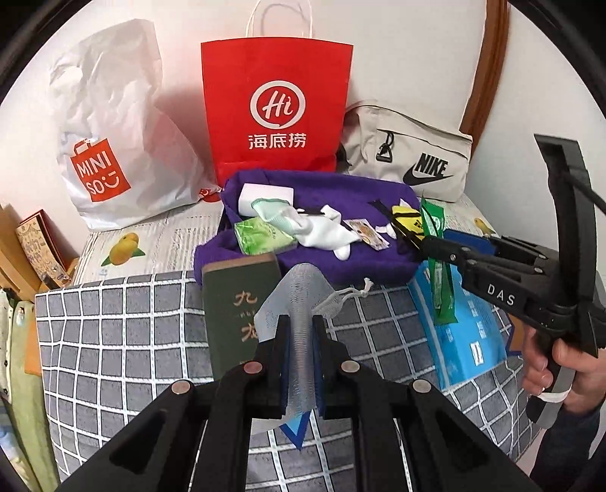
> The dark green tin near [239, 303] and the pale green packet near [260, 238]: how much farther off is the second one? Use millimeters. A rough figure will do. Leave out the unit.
87
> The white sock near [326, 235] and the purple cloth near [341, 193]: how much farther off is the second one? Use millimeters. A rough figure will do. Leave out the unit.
112
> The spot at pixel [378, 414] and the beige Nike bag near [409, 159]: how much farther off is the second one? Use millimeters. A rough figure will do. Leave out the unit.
334
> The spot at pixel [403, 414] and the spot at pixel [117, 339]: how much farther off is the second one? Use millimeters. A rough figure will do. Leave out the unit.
149
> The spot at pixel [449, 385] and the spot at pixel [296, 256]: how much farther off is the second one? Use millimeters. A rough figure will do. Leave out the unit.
112
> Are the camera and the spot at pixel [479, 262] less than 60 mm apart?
No.
